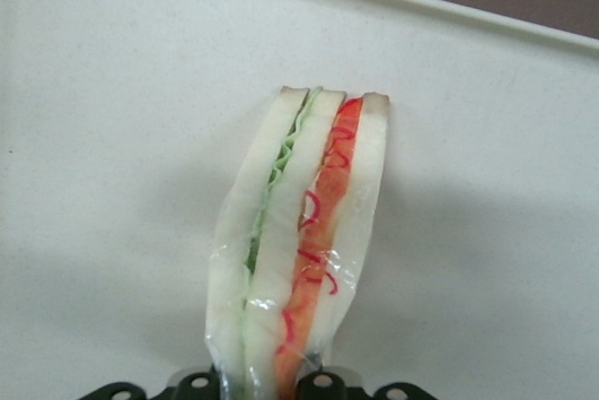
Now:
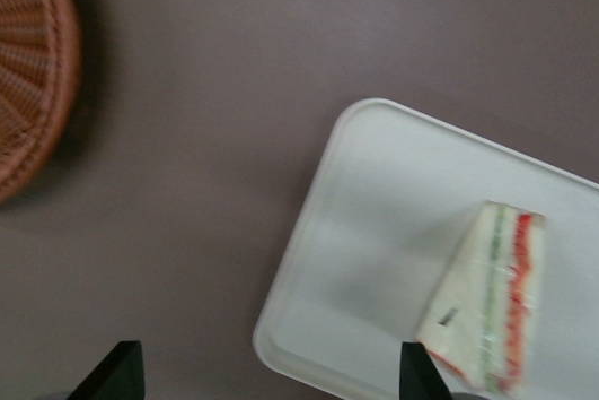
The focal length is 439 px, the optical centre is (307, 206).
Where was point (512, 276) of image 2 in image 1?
[309, 209]
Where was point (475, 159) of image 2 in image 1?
[241, 12]
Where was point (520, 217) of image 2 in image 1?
[344, 106]
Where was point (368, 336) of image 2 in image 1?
[143, 377]
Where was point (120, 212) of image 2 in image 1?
out of view
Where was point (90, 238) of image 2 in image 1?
out of view
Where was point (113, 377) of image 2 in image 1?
on the gripper
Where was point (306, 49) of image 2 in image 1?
out of view
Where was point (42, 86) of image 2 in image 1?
out of view
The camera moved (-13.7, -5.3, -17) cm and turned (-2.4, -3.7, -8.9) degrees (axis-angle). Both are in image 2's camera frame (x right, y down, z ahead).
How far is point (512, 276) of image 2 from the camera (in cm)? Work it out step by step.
In image 1: (309, 209)
Lens distortion: small
With the camera's turn undone = (309, 209) rotated by (2.4, 3.7, 8.9) degrees = (338, 193)
Shift in x = 338 - 512 = -174 px
Pixels from centre = 338 - 307 = 31 px
Depth = (focal length · move right - pixels from centre · move ahead) / shift = (439 · (-13.7) - 31 · (-17)) / (-174) = (-6014.3 - (-527)) / (-174) = -5487.3 / (-174) = 31.5 cm
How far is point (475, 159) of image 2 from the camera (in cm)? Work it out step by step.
In image 1: (241, 12)
Lens distortion: small
With the camera's turn undone = (241, 12) rotated by (2.4, 3.7, 8.9) degrees = (301, -15)
Shift in x = 301 - 475 = -174 px
Pixels from centre = 301 - 307 = -6 px
Depth = (focal length · move right - pixels from centre · move ahead) / shift = (439 · (-13.7) - (-6) · (-17)) / (-174) = (-6014.3 - 102) / (-174) = -6116.3 / (-174) = 35.2 cm
